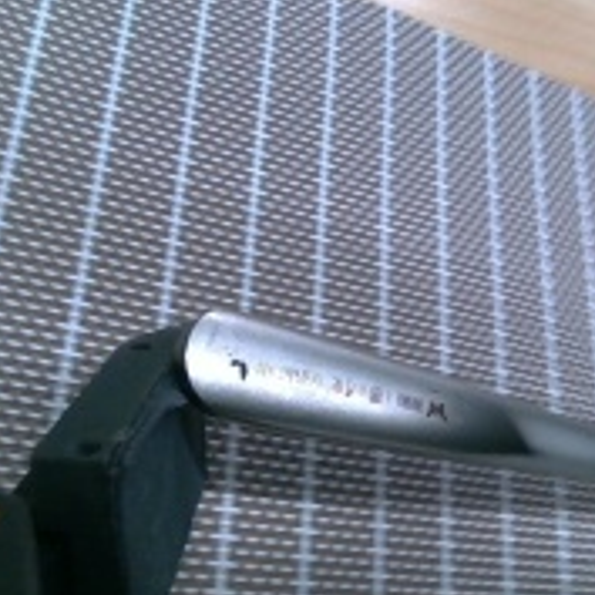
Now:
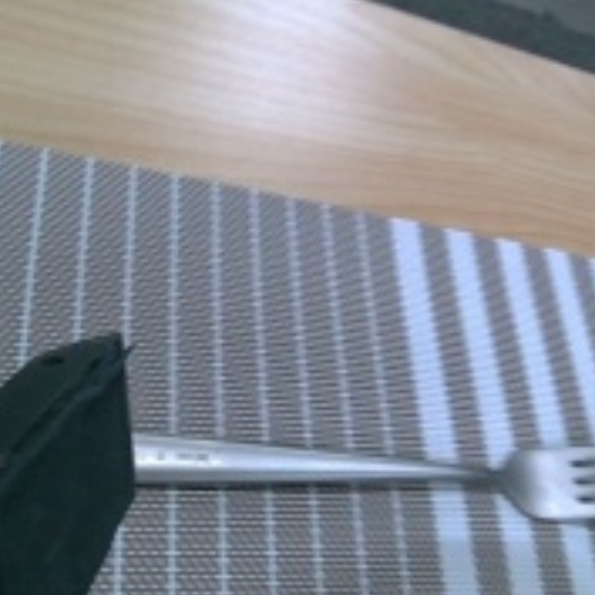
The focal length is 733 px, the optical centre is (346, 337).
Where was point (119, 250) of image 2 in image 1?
[248, 84]
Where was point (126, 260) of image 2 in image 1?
[258, 101]
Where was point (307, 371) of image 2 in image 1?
[504, 311]
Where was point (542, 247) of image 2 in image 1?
out of view
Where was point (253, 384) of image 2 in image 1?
[431, 322]
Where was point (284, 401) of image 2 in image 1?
[472, 353]
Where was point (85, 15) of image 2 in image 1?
out of view
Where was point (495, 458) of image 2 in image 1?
out of view
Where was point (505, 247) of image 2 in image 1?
out of view
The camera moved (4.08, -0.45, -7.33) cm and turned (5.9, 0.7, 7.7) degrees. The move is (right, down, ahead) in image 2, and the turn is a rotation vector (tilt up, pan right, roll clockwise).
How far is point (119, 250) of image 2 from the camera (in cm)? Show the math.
In image 1: (248, 84)
Lens distortion: small
Corrected for the turn = (248, 84) rotated by (-5.9, -0.7, -7.7) degrees = (215, 181)
Shift in x = 215 - 119 = 96 px
Pixels from centre = 215 - 346 = -131 px
Depth = (focal length · move right - pixels from centre · move ahead) / shift = (733 · 4.08 - (-131) · (-7.33)) / 96 = (2990.64 - 960.23) / 96 = 2030.41 / 96 = 21.2 cm
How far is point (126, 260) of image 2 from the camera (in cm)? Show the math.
In image 1: (258, 101)
Lens distortion: small
Corrected for the turn = (258, 101) rotated by (-5.9, -0.7, -7.7) degrees = (226, 195)
Shift in x = 226 - 126 = 100 px
Pixels from centre = 226 - 346 = -120 px
Depth = (focal length · move right - pixels from centre · move ahead) / shift = (733 · 4.08 - (-120) · (-7.33)) / 100 = (2990.64 - 879.6) / 100 = 2111.04 / 100 = 21.1 cm
